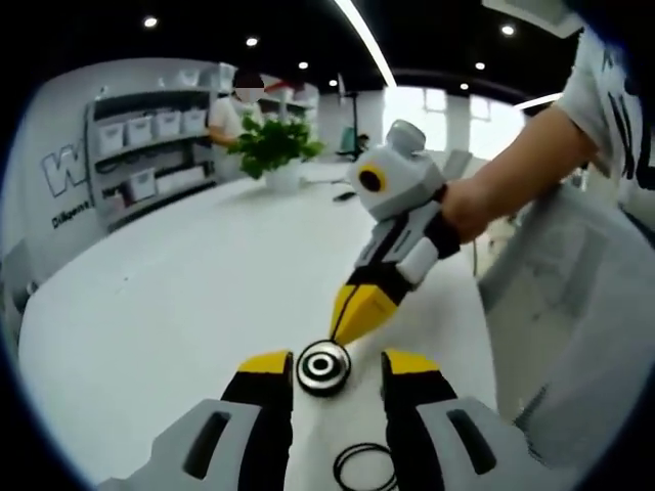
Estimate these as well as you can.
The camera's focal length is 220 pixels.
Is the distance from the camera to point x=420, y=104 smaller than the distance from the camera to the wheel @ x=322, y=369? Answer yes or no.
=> no
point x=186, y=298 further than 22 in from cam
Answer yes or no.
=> no
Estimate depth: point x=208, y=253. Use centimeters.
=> It's about 37.9 cm away.
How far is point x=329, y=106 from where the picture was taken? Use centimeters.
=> Around 448.1 cm.
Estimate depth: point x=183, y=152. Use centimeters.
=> Approximately 208.8 cm.
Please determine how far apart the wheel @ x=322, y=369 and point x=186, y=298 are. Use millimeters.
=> It comes to 228 mm.
